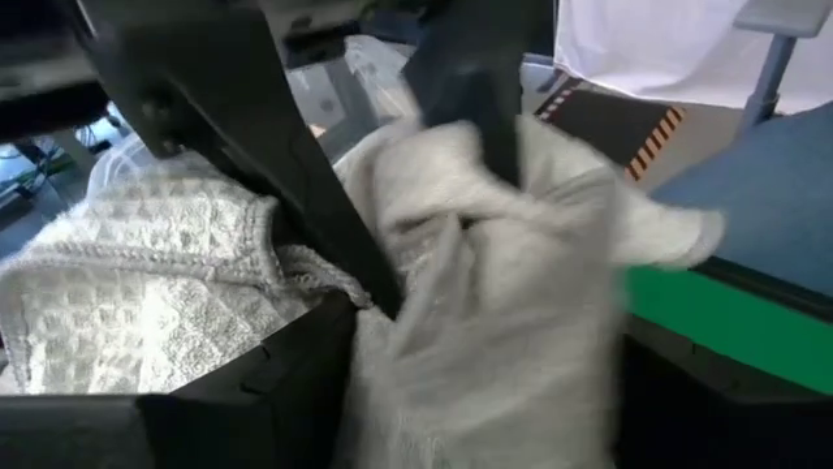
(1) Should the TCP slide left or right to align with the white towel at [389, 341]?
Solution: left
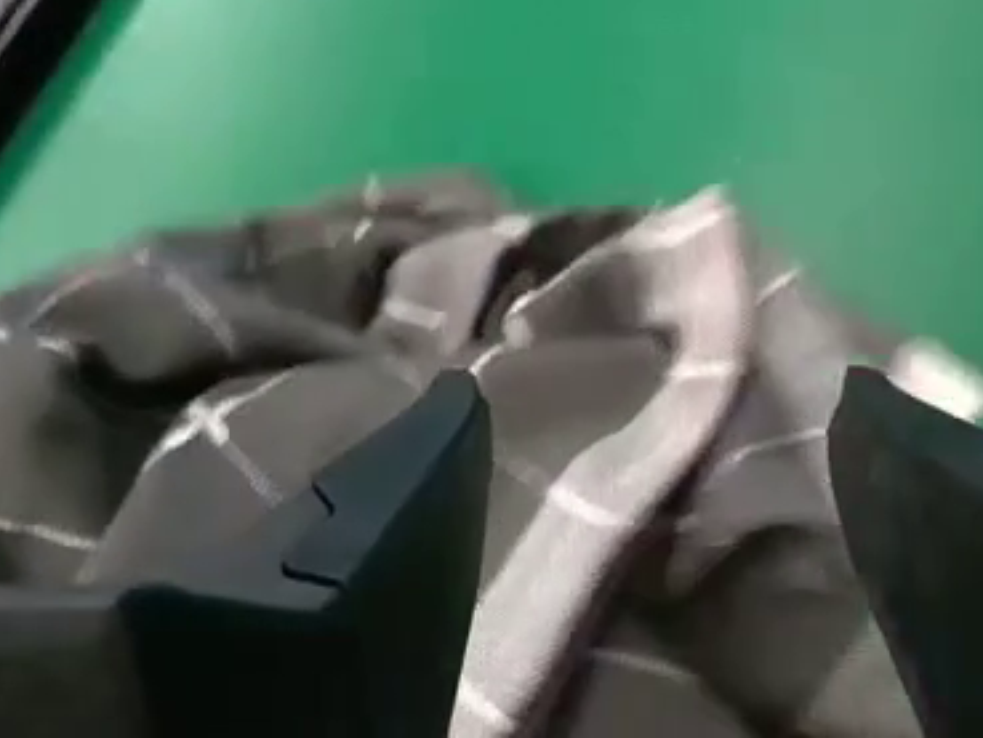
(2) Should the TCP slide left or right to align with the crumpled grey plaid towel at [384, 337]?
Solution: left
